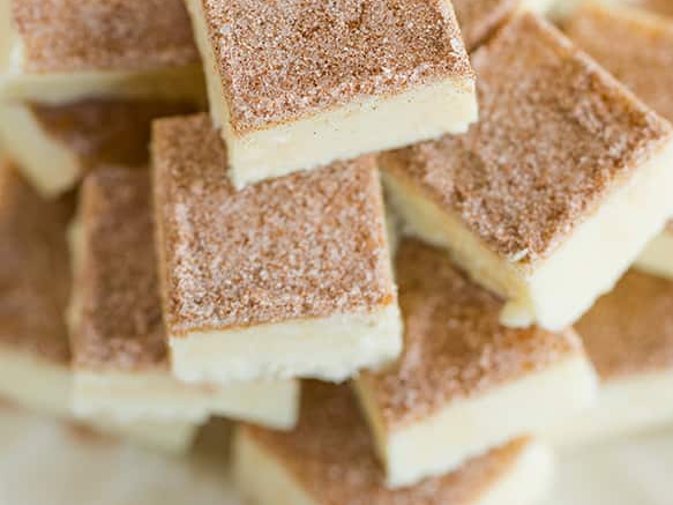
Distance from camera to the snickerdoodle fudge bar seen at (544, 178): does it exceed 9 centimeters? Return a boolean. true
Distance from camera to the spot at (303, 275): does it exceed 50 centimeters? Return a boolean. false
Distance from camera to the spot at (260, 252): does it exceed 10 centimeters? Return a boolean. true
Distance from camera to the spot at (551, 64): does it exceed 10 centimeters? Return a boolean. true
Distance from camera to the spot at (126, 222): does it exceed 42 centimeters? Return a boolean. false
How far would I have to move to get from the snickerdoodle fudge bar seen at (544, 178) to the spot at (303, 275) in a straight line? 0.027 meters
